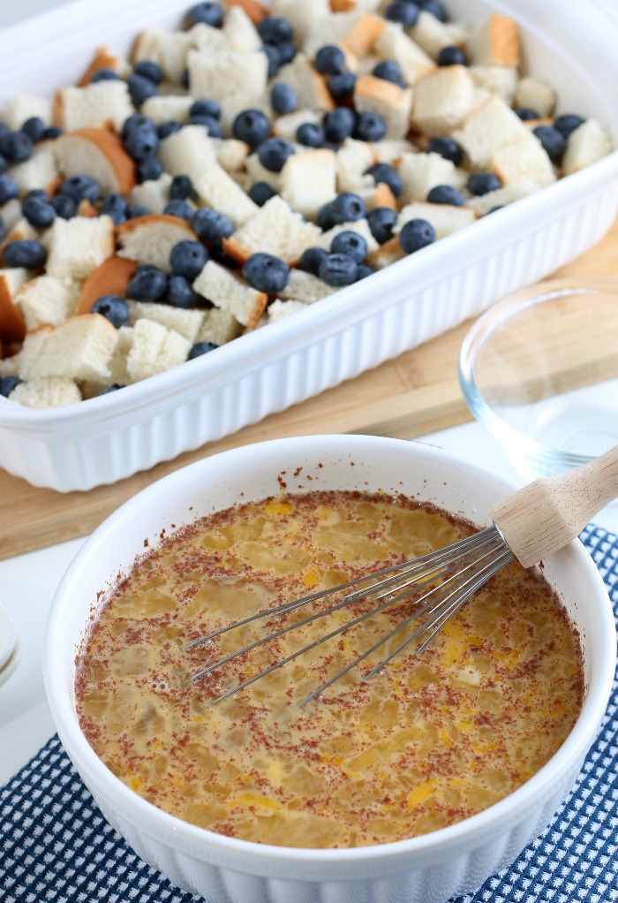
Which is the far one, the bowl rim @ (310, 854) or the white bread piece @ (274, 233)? white bread piece
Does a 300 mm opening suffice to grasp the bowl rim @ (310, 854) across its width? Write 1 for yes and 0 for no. 1
